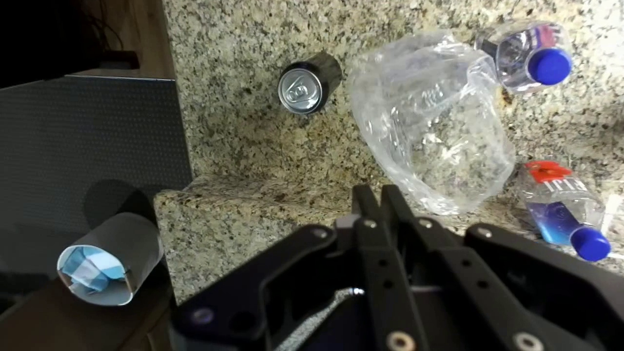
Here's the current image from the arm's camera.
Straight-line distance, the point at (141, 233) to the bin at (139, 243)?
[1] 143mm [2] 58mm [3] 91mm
2
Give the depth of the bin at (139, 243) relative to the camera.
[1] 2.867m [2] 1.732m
2
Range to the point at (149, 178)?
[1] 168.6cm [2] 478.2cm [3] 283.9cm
1
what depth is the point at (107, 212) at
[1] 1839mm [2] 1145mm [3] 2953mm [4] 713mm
1
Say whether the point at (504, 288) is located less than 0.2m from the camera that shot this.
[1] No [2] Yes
2
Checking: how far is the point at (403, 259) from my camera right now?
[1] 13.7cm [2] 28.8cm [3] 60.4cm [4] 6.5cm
1
